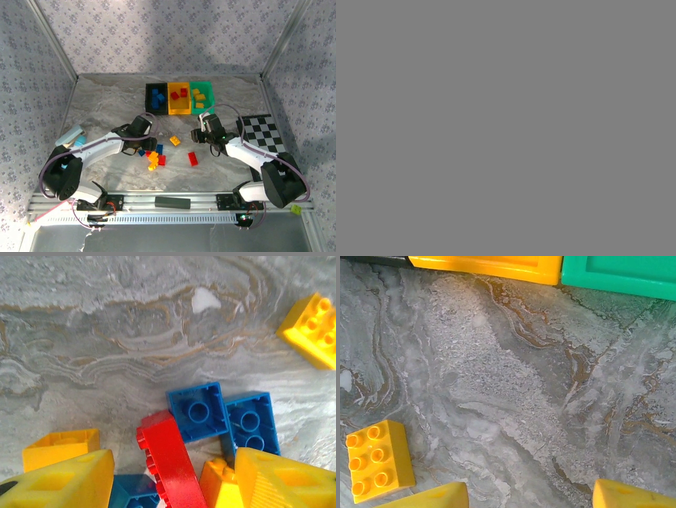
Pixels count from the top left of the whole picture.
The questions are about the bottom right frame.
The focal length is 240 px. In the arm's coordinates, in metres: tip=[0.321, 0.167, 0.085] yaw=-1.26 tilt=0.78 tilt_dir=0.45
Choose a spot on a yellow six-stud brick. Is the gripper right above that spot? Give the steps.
Yellow six-stud brick: pixel (378, 460)
Spot straight below the gripper: (544, 488)
Gap right in the image ≈ -0.107 m
Gap up in the image ≈ 0.019 m
Image right, in the arm's axes = (cos(yaw), sin(yaw)) = (cos(-1.26), sin(-1.26)) = (0.306, -0.952)
Image up, in the arm's axes = (-sin(yaw), cos(yaw)) = (0.952, 0.306)
Move = gap right × image right + gap up × image up = -0.107 × (0.306, -0.952) + 0.019 × (0.952, 0.306) = (-0.015, 0.108) m
New position = tip + move = (0.321, 0.167) + (-0.015, 0.108) = (0.306, 0.275) m
Distance to move = √((-0.015)² + 0.108²) = 0.109 m
Lined up (within 0.02 m)? 0.109 ≥ 0.02, so no
